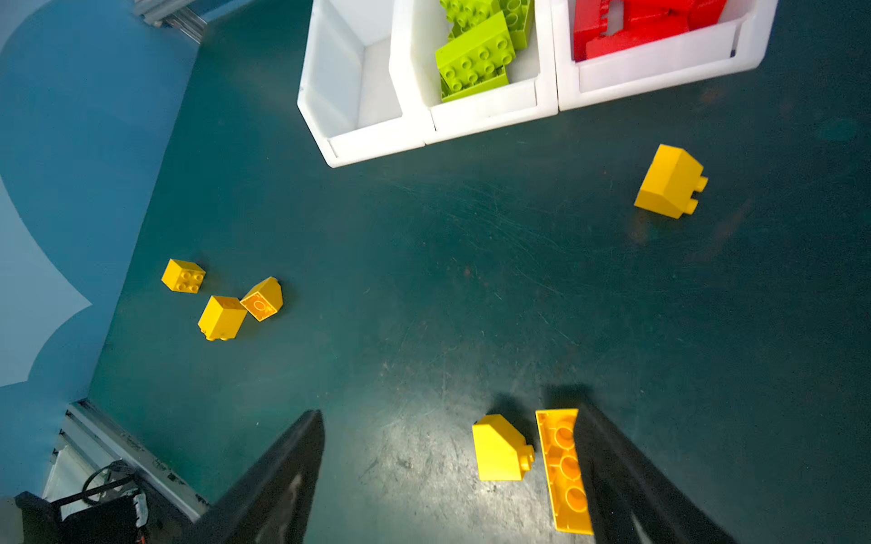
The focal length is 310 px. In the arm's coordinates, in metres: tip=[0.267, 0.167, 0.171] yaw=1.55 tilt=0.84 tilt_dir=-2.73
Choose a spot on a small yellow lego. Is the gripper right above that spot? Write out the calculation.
Small yellow lego: pixel (225, 312)
Spot straight below the gripper: (530, 389)
Offset right in the picture ≈ -0.349 m
Offset up in the picture ≈ 0.069 m
Picture right, in the arm's axes = (cos(yaw), sin(yaw)) = (cos(1.55), sin(1.55)) = (0.021, 1.000)
Picture up, in the arm's axes = (-sin(yaw), cos(yaw)) = (-1.000, 0.021)
Move = offset right · picture right + offset up · picture up = -0.349 · (0.021, 1.000) + 0.069 · (-1.000, 0.021) = (-0.076, -0.348) m
Goal = tip + move = (0.267, 0.167) + (-0.076, -0.348) = (0.191, -0.181) m
Distance to move = √((-0.076)² + (-0.348)²) = 0.356 m
Lined up (within 0.02 m)? 0.356 ≥ 0.02, so no
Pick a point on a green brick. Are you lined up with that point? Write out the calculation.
Green brick: pixel (470, 59)
Spot straight below the gripper: (530, 389)
Offset right in the picture ≈ -0.022 m
Offset up in the picture ≈ 0.254 m
Picture right, in the arm's axes = (cos(yaw), sin(yaw)) = (cos(1.55), sin(1.55)) = (0.021, 1.000)
Picture up, in the arm's axes = (-sin(yaw), cos(yaw)) = (-1.000, 0.021)
Move = offset right · picture right + offset up · picture up = -0.022 · (0.021, 1.000) + 0.254 · (-1.000, 0.021) = (-0.254, -0.017) m
Goal = tip + move = (0.267, 0.167) + (-0.254, -0.017) = (0.013, 0.150) m
Distance to move = √((-0.254)² + (-0.017)²) = 0.255 m
Lined up (within 0.02 m)? 0.255 ≥ 0.02, so no
